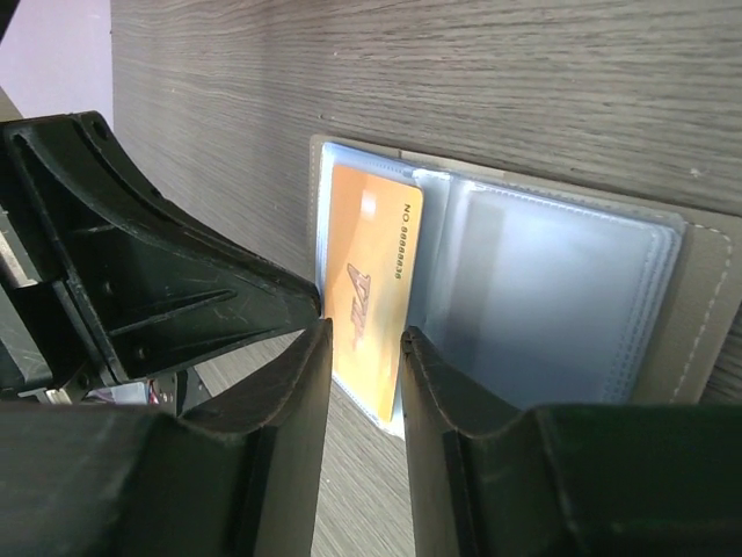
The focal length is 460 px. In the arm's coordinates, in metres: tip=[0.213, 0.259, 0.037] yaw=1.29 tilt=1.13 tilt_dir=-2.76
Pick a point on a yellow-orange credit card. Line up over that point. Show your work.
Yellow-orange credit card: at (375, 211)
Going straight down, the gripper lands at: (389, 329)
Error right in the image ~ -0.004 m
Error up in the image ~ 0.039 m
Image right, in the arm's axes = (cos(yaw), sin(yaw)) = (cos(1.29), sin(1.29)) = (0.277, 0.961)
Image up, in the arm's axes = (-sin(yaw), cos(yaw)) = (-0.961, 0.277)
Move = error right * image right + error up * image up = -0.004 * (0.277, 0.961) + 0.039 * (-0.961, 0.277) = (-0.039, 0.007) m
Target = tip + move = (0.213, 0.259) + (-0.039, 0.007) = (0.174, 0.266) m
Length of the move = sqrt((-0.039)**2 + 0.007**2) = 0.040 m
Lined up before the move (within 0.02 m)? 0.040 >= 0.02, so no
